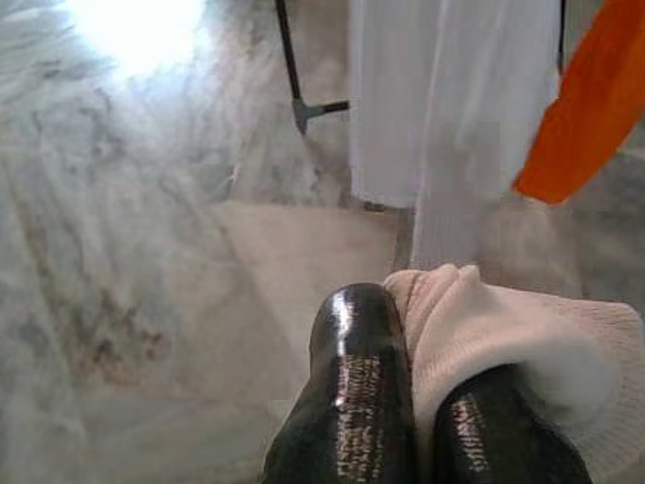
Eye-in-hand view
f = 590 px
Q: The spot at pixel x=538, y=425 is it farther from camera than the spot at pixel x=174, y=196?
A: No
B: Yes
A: A
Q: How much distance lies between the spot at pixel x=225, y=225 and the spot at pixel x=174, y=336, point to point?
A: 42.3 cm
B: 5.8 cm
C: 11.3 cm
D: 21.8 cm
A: D
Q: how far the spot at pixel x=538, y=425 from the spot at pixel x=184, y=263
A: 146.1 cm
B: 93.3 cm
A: B
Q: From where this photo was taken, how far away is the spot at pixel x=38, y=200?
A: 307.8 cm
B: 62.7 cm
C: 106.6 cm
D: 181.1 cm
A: C
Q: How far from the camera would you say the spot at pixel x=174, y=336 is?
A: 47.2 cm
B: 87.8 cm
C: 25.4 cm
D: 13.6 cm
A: B
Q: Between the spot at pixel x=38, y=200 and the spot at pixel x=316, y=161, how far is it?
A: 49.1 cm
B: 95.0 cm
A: A
